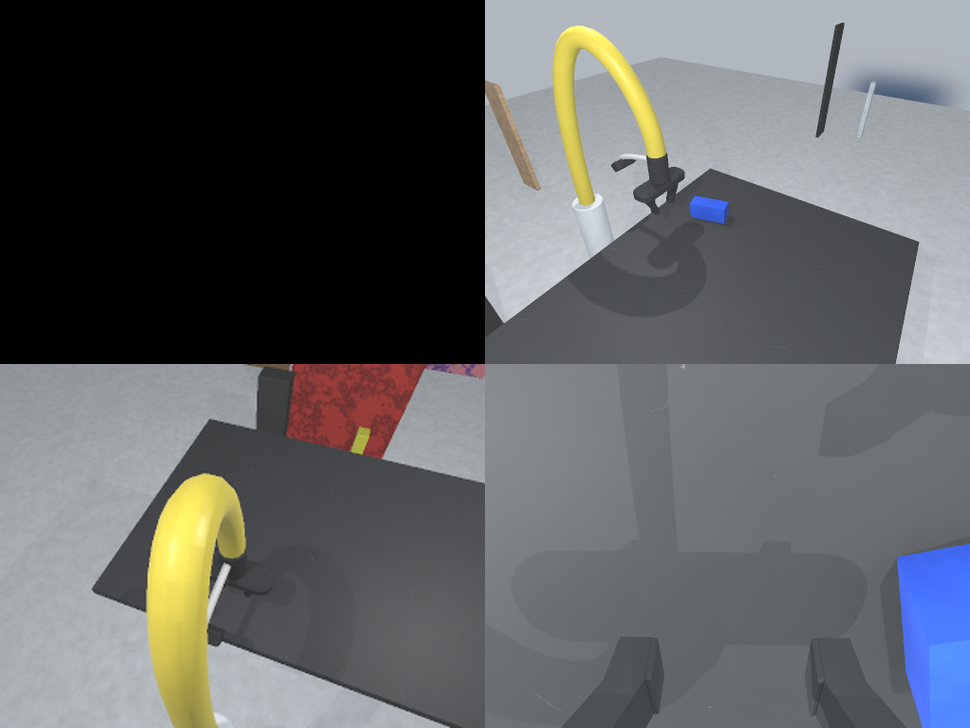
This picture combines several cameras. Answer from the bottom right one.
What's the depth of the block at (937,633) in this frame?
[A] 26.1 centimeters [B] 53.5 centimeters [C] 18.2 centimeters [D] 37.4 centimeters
C

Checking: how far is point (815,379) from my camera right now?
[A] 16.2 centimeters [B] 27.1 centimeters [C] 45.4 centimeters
A

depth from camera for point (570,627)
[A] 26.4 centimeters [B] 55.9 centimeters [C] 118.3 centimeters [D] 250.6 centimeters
A

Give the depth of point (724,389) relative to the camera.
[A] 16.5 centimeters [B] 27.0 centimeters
A

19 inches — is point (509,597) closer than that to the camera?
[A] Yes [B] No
A

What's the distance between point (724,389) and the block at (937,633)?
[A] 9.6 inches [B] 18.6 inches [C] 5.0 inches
C

